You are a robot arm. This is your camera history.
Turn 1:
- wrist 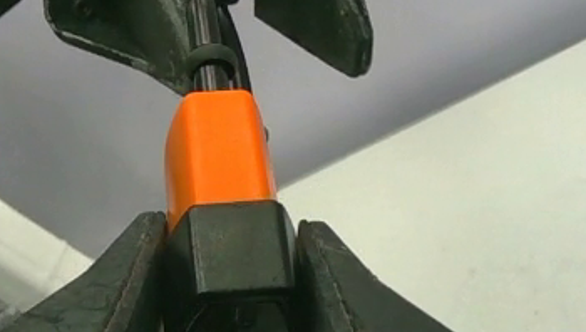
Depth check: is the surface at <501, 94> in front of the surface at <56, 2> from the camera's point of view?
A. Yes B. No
B
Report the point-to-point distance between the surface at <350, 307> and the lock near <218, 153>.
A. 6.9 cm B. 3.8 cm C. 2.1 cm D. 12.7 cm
B
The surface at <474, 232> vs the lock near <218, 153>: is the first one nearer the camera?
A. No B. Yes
A
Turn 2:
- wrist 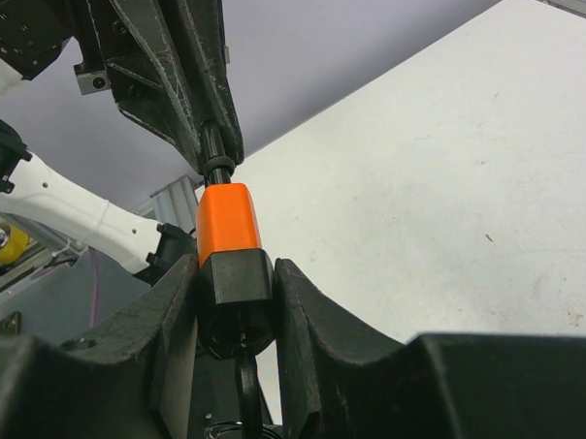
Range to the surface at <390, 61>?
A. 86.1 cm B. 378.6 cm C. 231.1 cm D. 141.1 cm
A
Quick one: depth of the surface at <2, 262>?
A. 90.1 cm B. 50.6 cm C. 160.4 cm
A
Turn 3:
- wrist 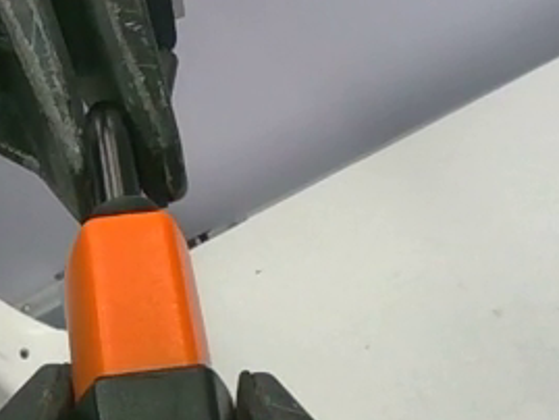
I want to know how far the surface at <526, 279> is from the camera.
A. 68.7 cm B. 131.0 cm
A
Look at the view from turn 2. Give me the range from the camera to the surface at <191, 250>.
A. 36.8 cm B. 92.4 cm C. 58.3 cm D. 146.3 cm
C
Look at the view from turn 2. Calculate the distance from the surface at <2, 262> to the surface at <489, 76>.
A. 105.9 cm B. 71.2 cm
A
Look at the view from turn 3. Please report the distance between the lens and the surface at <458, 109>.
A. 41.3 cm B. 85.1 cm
B
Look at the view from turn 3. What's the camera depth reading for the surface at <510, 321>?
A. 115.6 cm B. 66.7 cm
B
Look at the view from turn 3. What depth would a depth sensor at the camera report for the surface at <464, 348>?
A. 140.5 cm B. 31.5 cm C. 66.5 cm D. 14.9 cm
C
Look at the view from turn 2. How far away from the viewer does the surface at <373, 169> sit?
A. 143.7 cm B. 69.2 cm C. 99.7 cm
B
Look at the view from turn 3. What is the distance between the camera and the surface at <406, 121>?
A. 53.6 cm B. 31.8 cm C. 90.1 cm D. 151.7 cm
C
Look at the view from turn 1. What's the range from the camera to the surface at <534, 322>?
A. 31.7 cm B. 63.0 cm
B
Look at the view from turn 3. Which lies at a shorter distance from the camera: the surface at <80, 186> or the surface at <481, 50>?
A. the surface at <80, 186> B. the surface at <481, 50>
A
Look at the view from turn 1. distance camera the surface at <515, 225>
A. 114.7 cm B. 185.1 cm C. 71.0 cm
C
